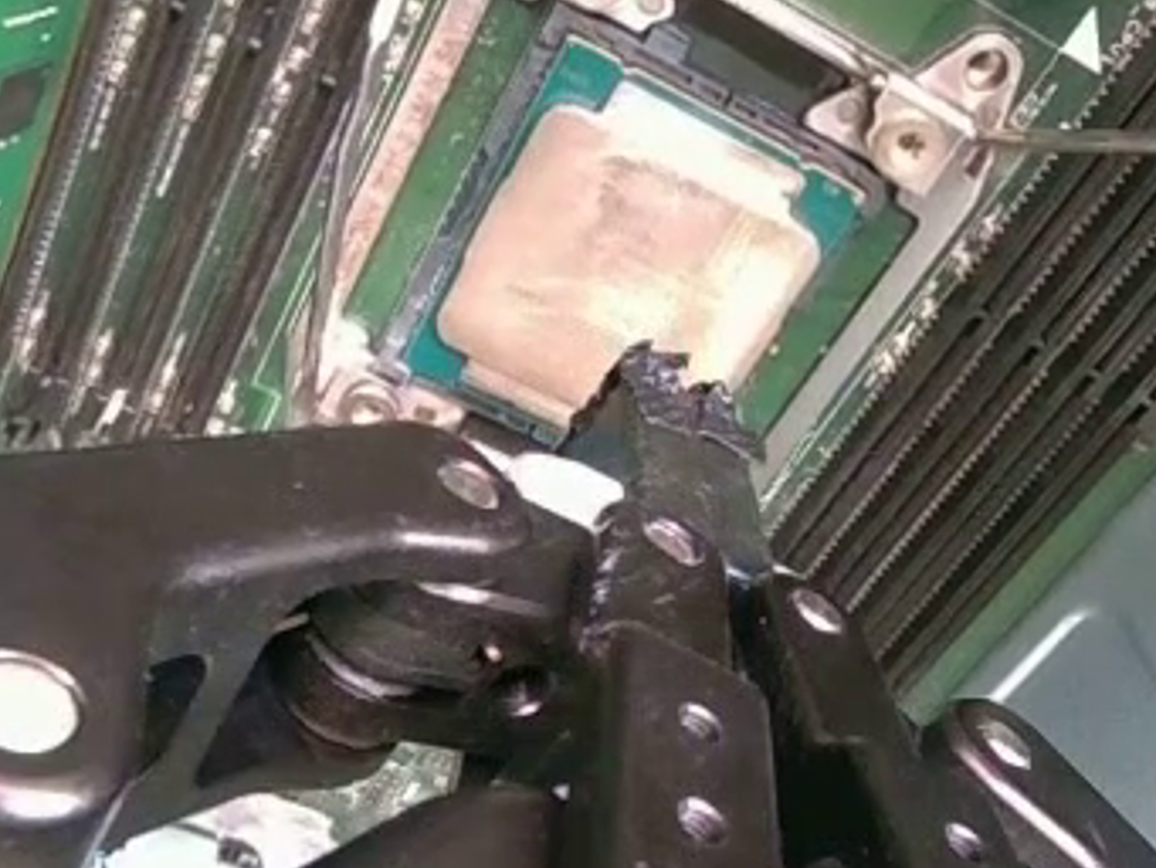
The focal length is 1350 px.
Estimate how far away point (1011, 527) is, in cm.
21.4
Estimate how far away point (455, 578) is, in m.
0.105
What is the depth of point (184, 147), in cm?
18.0
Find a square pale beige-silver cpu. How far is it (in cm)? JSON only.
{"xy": [642, 228], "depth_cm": 18.0}
